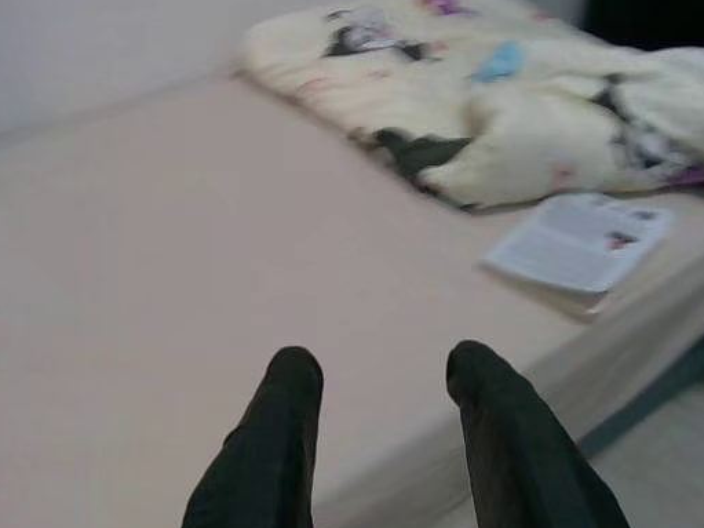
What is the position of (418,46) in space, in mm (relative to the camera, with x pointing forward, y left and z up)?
(1018, -119, 388)

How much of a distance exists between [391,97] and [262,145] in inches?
8.25

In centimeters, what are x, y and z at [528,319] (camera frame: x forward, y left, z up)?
(58.2, -18.2, -5.7)

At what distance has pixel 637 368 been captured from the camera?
2.156 feet

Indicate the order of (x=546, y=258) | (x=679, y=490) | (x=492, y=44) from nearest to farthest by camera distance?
(x=546, y=258), (x=679, y=490), (x=492, y=44)

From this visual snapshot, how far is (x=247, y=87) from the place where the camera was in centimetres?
101.5

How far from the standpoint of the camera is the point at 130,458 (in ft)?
1.564

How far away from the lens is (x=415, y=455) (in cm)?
49.3

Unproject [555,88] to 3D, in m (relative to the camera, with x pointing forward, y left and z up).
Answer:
(0.732, -0.262, 0.224)

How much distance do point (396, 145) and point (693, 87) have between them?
367 millimetres

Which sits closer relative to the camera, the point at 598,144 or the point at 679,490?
the point at 598,144

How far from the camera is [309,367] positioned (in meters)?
0.097

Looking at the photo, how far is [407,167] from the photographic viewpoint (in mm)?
756

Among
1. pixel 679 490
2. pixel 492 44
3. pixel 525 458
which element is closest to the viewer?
pixel 525 458

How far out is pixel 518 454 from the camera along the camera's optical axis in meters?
0.073

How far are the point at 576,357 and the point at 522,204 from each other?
23.2 centimetres

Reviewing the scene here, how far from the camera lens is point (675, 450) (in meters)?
0.929

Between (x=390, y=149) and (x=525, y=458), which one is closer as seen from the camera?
(x=525, y=458)

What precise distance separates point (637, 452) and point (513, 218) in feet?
1.682

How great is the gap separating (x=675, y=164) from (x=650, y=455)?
0.499m

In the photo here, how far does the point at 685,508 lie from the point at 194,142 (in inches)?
37.14

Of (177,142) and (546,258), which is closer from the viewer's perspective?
(546,258)

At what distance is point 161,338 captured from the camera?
0.574m
